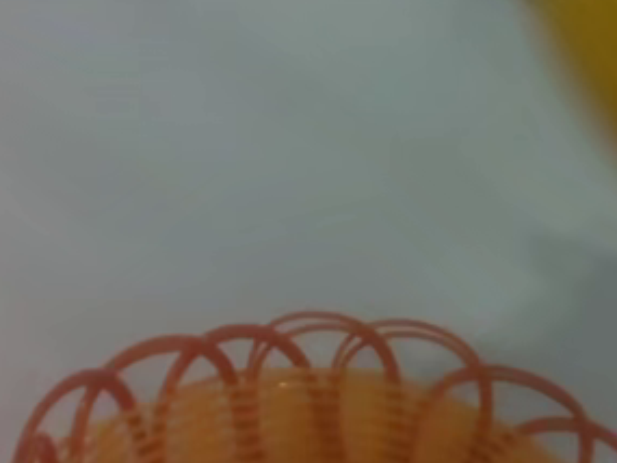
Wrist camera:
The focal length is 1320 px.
Would you say the point at (163, 213) is behind the point at (451, 33), depth-wise, from the camera's view? Answer yes or no.
Answer:
No.
depth from camera for the point at (226, 375)
Answer:
33.3 centimetres.
Checking: how far is the point at (111, 109) from my camera right now?
Answer:
54.9 centimetres.
the point at (418, 334) further than 100 centimetres from cam
Answer yes or no.
Answer:
No.
